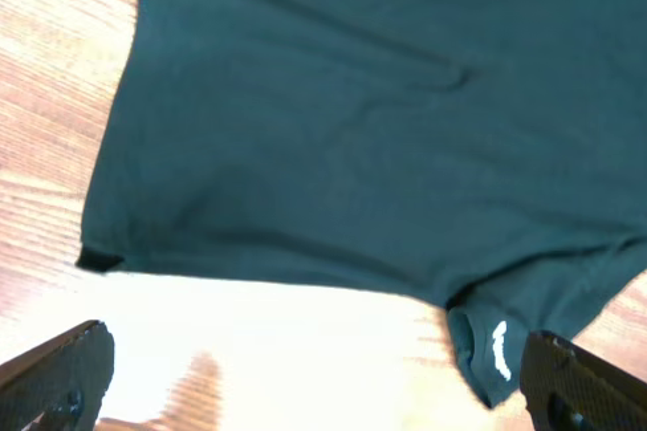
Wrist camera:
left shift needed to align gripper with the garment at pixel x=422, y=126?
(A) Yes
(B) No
B
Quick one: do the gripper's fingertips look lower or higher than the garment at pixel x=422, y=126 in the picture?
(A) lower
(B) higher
A
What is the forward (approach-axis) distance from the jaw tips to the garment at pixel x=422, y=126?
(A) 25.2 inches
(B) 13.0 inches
B
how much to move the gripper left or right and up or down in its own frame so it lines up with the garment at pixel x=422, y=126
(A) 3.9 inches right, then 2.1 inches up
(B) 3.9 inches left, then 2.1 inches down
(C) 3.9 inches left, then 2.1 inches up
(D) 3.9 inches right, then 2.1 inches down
D
